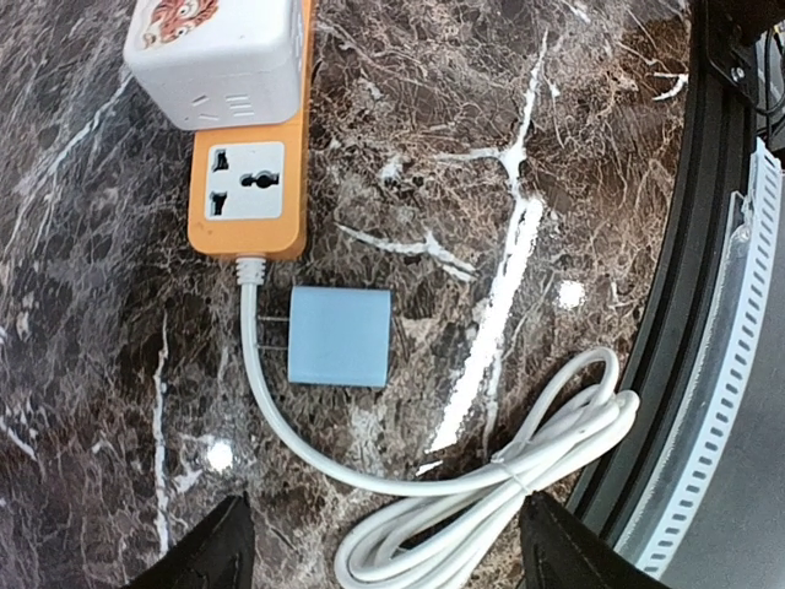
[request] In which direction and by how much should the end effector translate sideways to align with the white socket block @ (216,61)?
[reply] left by 55 millimeters
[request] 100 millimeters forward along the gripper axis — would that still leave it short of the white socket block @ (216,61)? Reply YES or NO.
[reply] NO
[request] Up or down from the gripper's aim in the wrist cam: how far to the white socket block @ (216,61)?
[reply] up by 109 millimeters
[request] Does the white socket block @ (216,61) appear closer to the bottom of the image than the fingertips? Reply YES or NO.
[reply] NO
